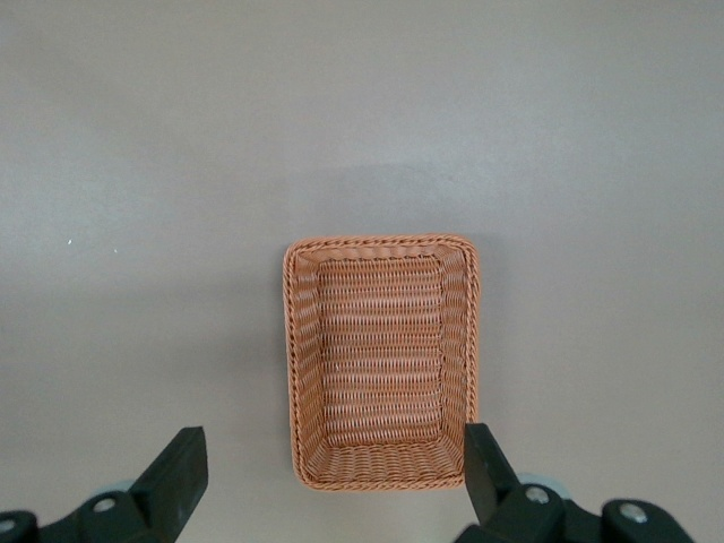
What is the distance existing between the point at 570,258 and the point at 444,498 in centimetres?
38.9

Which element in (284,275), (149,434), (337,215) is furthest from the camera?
(149,434)

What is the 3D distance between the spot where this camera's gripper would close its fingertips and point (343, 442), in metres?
0.51

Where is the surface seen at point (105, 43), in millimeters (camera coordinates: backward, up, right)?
(-568, 301, -339)

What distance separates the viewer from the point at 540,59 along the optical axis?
55.6 centimetres

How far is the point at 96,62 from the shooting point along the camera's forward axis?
0.57 meters

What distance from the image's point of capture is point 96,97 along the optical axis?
0.58 m

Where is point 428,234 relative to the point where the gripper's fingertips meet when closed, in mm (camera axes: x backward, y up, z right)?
(-374, 107, 88)

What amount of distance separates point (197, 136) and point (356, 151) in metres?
0.21

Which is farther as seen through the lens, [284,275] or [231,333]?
[231,333]

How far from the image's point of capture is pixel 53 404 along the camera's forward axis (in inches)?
24.92

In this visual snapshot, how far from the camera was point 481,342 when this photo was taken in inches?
23.92

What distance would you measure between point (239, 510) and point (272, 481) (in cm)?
7.1

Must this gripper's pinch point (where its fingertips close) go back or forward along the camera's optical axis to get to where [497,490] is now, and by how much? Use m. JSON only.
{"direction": "back", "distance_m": 0.050}

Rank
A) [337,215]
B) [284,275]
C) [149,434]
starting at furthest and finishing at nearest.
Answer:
[149,434] > [337,215] > [284,275]

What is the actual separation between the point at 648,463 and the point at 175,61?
86.1cm

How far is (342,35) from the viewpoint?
1.831 feet

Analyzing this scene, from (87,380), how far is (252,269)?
295 millimetres

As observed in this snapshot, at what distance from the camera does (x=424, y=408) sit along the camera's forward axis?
620mm

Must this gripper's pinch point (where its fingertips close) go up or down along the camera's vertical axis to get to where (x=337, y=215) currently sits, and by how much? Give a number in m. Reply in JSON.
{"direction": "up", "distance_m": 0.137}

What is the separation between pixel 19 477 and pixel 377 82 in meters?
0.77

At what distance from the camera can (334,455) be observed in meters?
0.63

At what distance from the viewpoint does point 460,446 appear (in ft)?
1.94

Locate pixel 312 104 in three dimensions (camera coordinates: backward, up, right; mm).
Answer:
(-571, 221, -68)

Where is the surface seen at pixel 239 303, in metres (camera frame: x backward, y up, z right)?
(-0.609, -0.042, -0.175)

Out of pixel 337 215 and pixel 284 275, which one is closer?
pixel 284 275
